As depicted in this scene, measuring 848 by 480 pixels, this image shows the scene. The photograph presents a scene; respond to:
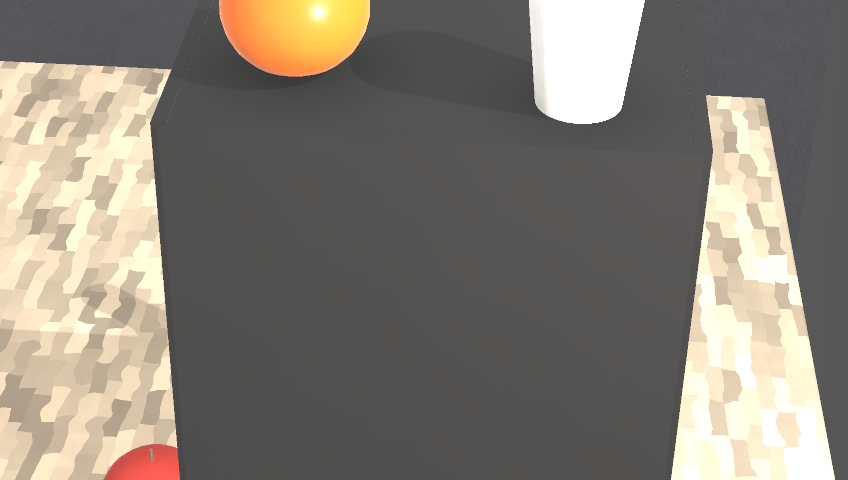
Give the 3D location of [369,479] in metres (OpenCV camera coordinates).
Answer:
(-0.032, 0.139, 1.004)

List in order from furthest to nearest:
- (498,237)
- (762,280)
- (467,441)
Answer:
(762,280), (467,441), (498,237)

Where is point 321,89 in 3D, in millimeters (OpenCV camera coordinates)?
(-54, -80, 916)

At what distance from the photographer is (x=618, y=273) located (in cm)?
91.1

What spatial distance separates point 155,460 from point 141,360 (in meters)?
0.231

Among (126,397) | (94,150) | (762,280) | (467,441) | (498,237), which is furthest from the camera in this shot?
(94,150)

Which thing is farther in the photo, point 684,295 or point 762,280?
point 762,280

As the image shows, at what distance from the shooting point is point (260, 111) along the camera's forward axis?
89.6 centimetres

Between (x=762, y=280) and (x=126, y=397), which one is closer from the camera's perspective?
(x=126, y=397)

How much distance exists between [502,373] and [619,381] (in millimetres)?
64

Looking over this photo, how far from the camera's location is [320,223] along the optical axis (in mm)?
906

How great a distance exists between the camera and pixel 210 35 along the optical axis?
96.5 cm

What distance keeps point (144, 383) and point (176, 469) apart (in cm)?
20.9

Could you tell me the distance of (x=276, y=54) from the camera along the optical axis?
0.892 metres

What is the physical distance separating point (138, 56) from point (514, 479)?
3032 mm

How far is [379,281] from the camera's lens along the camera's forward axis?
0.925m

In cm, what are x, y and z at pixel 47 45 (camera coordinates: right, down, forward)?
(-85.4, -44.1, 393.3)

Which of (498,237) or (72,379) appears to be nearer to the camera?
(498,237)

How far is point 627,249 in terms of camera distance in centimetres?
90.2

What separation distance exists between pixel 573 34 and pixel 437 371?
211mm

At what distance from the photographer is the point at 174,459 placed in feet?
4.182

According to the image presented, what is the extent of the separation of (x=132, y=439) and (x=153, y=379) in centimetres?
7.8

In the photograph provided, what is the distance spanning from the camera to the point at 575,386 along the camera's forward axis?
955 mm
